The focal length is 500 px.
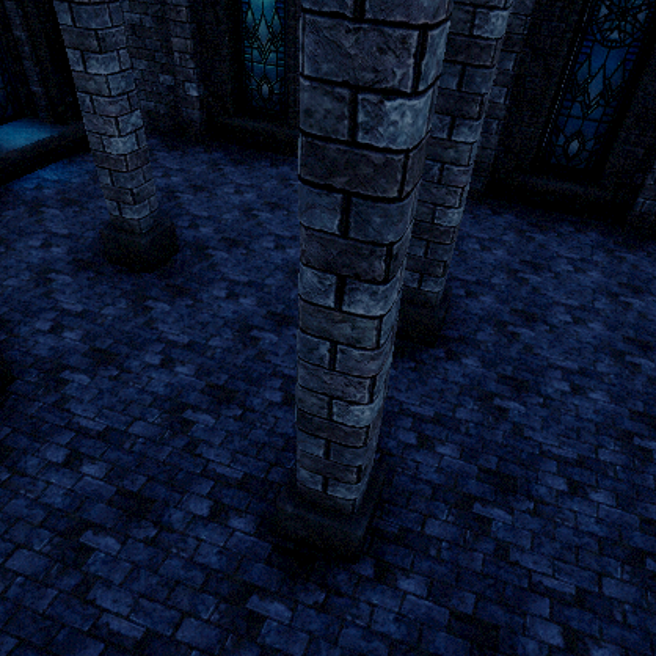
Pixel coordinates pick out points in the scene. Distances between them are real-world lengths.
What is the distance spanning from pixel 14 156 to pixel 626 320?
9.86m

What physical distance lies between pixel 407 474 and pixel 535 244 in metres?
5.62

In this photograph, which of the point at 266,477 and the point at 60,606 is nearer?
the point at 60,606

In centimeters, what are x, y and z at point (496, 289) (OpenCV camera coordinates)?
(249, -53, 739)

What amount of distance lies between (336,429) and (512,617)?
2.15 metres

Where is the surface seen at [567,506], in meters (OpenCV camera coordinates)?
(2.23, 1.67, 4.42)

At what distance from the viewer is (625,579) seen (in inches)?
152

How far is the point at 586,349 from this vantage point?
6356 mm

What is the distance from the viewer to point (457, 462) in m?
4.78

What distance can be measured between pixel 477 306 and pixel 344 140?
208 inches

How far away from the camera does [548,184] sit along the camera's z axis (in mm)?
9363

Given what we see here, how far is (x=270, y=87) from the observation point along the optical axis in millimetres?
10778

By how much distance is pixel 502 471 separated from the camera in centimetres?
471

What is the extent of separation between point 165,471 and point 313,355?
249 centimetres

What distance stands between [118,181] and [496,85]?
6.23m

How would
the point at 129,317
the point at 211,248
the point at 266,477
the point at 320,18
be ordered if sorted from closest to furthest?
the point at 320,18 → the point at 266,477 → the point at 129,317 → the point at 211,248

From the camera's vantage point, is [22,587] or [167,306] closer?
[22,587]

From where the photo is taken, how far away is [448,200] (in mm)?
5233

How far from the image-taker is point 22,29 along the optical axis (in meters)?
8.98

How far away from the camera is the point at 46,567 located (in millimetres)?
3781

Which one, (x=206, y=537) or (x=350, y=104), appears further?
(x=206, y=537)

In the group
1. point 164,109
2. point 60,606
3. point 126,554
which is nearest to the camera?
point 60,606

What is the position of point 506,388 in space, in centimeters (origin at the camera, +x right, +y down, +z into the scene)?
(207, 72, 568)
